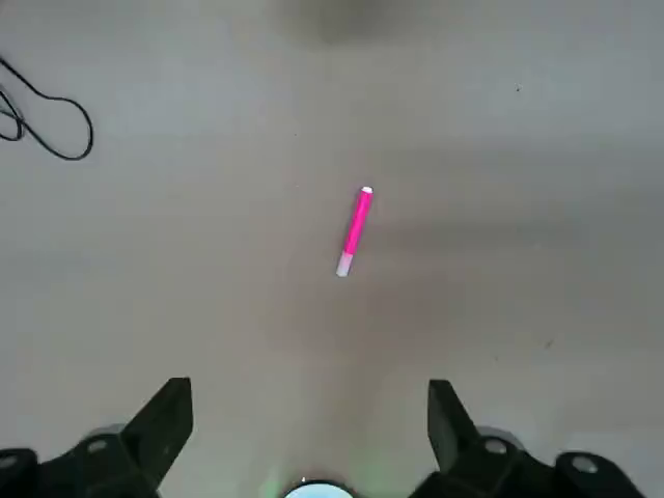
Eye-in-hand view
Input: I'm trying to figure out if the surface at (75,185) or the surface at (406,350) is closer to the camera. Which? Answer in a sentence.
Output: Comparing the surface at (75,185) with the surface at (406,350), the nearer to the camera is the surface at (75,185).
Input: Find the distance between the surface at (53,163) and the camera. Answer in a sentence.
Output: In this image, the depth of the surface at (53,163) is roughly 52.8 cm.
Input: i need the depth for the surface at (82,304)
Answer in a sentence.
Output: From the lens, the surface at (82,304) is about 58.8 cm away.
Input: Verify: the surface at (648,340) has smaller depth from the camera than the surface at (72,146).
Output: no
